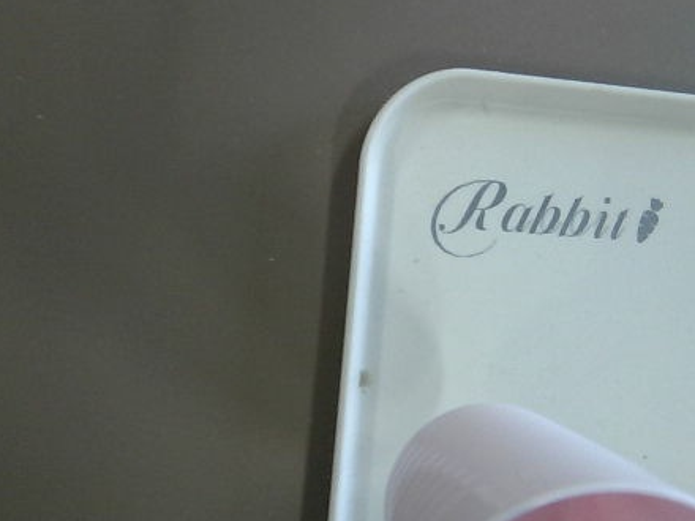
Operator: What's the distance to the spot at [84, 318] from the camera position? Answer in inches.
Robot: From the viewpoint of this photo, the spot at [84, 318] is 9.2 in away.
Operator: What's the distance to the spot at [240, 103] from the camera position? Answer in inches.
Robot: From the viewpoint of this photo, the spot at [240, 103] is 9.4 in away.
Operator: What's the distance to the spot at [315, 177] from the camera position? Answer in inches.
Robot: From the viewpoint of this photo, the spot at [315, 177] is 9.7 in away.
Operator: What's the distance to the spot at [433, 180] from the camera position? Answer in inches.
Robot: From the viewpoint of this photo, the spot at [433, 180] is 10.0 in away.
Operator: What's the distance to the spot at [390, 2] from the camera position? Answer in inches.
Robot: From the viewpoint of this photo, the spot at [390, 2] is 9.7 in away.
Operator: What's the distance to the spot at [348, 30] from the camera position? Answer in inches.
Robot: From the viewpoint of this photo, the spot at [348, 30] is 9.6 in away.
